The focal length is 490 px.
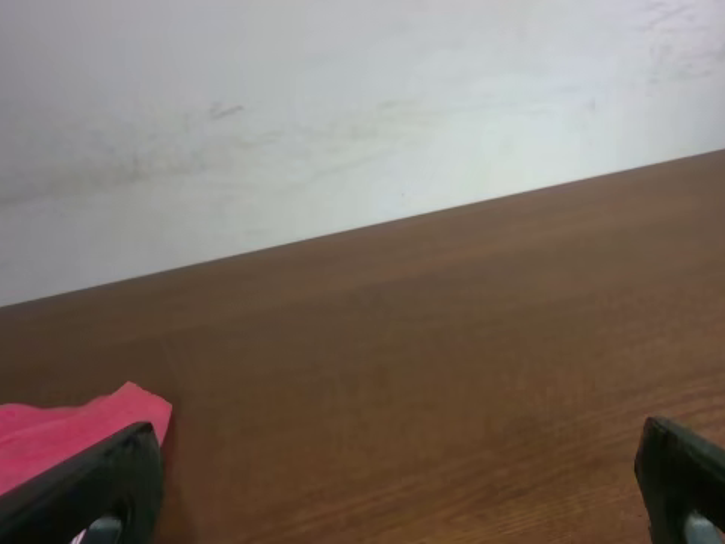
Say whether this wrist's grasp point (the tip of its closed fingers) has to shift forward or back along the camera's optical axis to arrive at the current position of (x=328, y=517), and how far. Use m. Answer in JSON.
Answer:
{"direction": "forward", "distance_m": 0.185}

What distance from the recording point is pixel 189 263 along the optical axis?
2.063 feet

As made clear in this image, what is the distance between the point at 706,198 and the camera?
0.543m

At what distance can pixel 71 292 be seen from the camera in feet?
2.020

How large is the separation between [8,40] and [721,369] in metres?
0.687

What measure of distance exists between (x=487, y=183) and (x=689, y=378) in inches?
15.01

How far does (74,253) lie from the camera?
60.3cm

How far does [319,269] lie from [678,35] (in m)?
0.544

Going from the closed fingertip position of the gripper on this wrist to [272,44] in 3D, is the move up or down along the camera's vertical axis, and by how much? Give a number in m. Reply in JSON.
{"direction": "up", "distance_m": 0.279}

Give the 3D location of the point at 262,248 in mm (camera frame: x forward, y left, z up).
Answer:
(633, 125, 30)

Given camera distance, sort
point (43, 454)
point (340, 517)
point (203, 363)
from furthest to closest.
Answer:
point (203, 363)
point (43, 454)
point (340, 517)

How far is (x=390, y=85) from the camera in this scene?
570 mm

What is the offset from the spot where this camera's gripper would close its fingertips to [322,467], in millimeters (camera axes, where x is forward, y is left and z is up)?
(218, 32, -90)

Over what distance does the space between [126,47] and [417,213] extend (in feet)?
1.219

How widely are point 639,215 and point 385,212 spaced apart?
304mm

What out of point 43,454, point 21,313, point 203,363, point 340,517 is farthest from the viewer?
point 21,313

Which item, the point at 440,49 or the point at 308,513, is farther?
the point at 440,49

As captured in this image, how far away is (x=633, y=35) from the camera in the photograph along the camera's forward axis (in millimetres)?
584

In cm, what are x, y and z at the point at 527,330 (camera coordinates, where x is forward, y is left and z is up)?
(39.4, -13.7, -4.8)

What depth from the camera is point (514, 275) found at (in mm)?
471

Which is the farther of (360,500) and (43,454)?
(43,454)

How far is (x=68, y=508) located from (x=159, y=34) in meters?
0.551

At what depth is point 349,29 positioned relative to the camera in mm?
540

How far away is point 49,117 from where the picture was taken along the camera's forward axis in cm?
53.8

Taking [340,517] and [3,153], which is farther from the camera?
[3,153]

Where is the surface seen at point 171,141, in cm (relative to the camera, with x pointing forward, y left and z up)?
(56.5, 21.2, 14.6)

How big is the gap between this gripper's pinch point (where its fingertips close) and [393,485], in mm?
217
